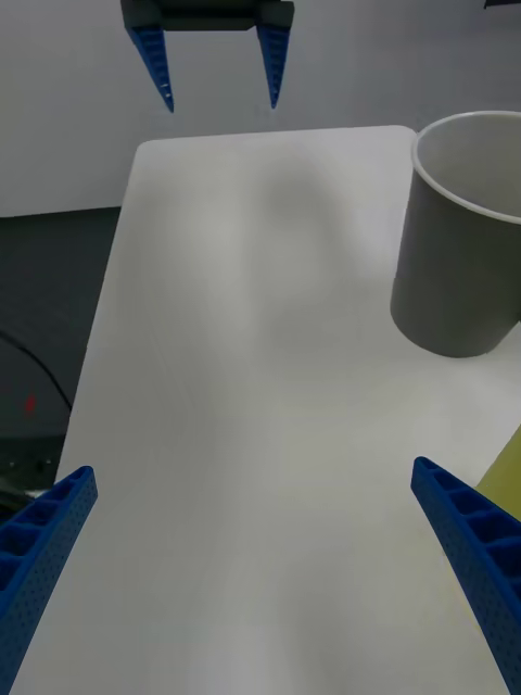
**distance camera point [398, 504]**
44.8cm

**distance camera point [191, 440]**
49.6cm

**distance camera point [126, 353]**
57.4cm

